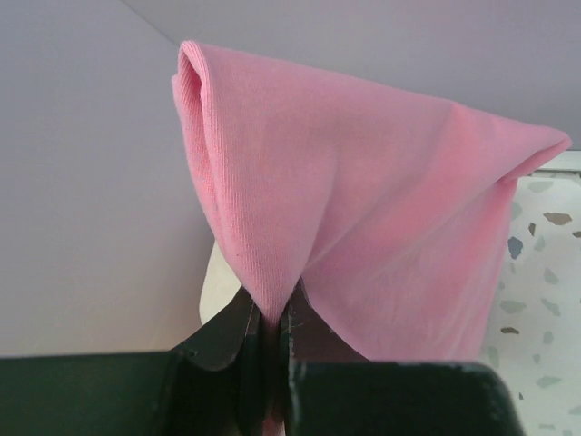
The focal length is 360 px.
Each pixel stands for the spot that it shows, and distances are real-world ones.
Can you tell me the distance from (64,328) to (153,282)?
10.4cm

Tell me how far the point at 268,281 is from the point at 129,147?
0.34 meters

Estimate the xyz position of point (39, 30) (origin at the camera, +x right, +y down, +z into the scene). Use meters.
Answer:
(-0.234, -0.173, 0.319)

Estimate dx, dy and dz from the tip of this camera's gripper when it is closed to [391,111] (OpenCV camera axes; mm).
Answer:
(50, -73, 8)

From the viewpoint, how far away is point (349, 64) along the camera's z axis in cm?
33.7

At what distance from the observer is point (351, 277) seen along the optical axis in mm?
160

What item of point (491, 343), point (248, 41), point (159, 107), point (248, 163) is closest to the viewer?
point (248, 163)

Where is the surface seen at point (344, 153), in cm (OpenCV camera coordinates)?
(2.0, -2.8, 14.8)

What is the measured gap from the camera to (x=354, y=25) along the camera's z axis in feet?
0.93

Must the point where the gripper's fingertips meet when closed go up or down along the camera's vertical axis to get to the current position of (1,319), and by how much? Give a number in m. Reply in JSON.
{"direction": "down", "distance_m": 0.069}

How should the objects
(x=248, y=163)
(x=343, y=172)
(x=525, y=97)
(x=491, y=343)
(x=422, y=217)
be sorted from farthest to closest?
(x=491, y=343) → (x=525, y=97) → (x=422, y=217) → (x=343, y=172) → (x=248, y=163)

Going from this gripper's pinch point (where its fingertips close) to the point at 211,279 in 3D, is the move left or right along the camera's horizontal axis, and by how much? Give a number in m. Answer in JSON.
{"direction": "left", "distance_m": 0.094}

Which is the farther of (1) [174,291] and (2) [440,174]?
(1) [174,291]

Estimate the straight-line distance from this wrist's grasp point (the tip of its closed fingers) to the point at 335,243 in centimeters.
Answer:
2.9

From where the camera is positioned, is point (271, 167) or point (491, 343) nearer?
point (271, 167)

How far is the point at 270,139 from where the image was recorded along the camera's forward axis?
0.13 meters

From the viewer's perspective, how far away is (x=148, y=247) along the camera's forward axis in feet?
1.40

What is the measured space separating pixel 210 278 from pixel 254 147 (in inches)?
12.98

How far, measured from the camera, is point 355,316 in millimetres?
167

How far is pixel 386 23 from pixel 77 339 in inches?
17.04

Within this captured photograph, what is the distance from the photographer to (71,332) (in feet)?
1.24

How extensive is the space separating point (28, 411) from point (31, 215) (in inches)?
15.12

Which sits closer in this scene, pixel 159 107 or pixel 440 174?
pixel 440 174

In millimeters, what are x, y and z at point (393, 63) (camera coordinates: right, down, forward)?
(86, -140, 313)

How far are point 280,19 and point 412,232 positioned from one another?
23.6cm

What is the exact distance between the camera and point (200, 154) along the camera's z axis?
0.406 feet

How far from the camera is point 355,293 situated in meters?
0.17
